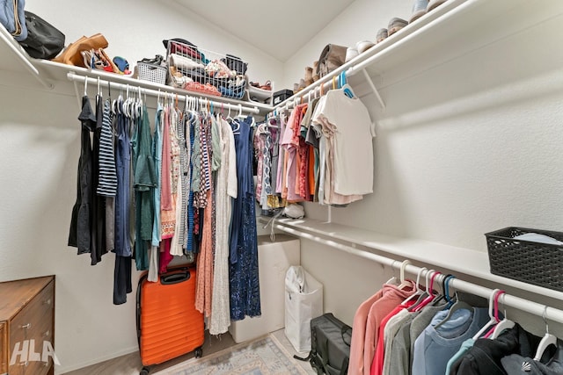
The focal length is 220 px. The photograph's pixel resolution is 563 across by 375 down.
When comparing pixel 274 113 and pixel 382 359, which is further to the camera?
pixel 274 113

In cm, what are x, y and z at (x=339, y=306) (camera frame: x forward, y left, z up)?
(167, -44, -90)

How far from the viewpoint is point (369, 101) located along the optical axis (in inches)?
57.1

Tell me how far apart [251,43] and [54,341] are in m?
2.83

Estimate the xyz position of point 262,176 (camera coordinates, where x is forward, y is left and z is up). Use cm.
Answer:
(167, 14, 9)

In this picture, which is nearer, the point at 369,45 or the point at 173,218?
the point at 369,45

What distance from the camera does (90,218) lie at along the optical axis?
1.21m

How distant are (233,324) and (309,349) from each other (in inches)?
24.7

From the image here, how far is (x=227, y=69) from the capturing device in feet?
5.63

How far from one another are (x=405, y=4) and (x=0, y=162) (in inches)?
102

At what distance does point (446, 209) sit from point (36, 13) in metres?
2.70

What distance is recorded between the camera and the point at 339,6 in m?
1.66

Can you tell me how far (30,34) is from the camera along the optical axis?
114 centimetres

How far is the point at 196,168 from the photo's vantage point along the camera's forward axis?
1.48 meters

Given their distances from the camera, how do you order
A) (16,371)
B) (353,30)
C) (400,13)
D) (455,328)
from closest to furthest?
(455,328)
(16,371)
(400,13)
(353,30)

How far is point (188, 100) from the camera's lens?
158 cm

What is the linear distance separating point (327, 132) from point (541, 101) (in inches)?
32.4

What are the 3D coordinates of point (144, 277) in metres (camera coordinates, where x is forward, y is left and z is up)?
(1.62, 1.01, -0.66)

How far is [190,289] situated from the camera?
1.64 metres

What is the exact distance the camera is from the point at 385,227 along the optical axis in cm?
138

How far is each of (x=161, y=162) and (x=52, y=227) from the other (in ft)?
2.90

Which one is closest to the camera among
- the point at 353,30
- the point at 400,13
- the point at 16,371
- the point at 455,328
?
the point at 455,328

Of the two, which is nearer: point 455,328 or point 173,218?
point 455,328
